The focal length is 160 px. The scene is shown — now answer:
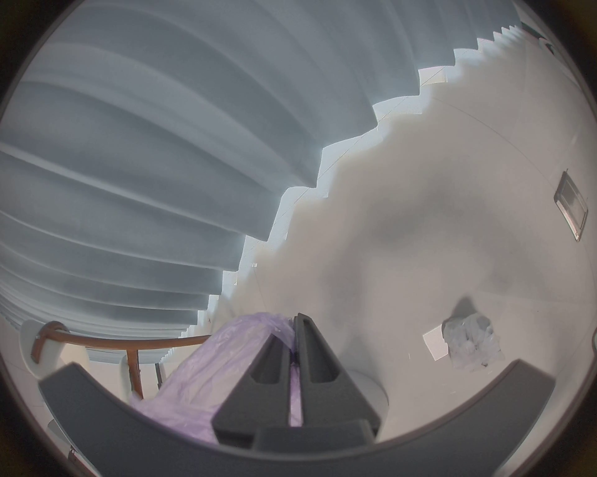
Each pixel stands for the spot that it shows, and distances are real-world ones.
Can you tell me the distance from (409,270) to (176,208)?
481mm

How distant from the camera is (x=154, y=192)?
241 millimetres

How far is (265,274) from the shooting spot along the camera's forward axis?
1.711 feet

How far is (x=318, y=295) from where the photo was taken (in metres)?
0.381

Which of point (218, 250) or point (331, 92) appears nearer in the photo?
point (331, 92)

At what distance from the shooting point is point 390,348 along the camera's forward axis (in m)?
0.252

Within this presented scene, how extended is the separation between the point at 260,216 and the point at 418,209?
1.291 ft

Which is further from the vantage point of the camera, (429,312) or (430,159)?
(430,159)

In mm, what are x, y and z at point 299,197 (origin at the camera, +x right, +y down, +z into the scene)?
(5, -130, 494)

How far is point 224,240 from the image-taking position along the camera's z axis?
1.685ft

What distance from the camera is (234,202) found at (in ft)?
1.263

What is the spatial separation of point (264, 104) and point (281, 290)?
462 millimetres

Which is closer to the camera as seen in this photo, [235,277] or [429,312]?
[429,312]

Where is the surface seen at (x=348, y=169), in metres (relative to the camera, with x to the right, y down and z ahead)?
(0.134, -0.188, 0.401)

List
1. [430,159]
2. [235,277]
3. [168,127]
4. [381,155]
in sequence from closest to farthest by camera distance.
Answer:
[168,127], [430,159], [381,155], [235,277]

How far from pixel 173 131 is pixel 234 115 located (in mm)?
149

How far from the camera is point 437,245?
9.50 inches

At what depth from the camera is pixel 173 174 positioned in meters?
0.264

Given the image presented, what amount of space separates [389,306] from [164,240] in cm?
57.3

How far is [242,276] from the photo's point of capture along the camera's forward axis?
0.600m

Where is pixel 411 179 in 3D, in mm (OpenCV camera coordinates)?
(246, -131, 292)

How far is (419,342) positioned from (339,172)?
0.438 meters

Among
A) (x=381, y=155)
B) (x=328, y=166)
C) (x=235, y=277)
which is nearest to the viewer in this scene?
(x=381, y=155)
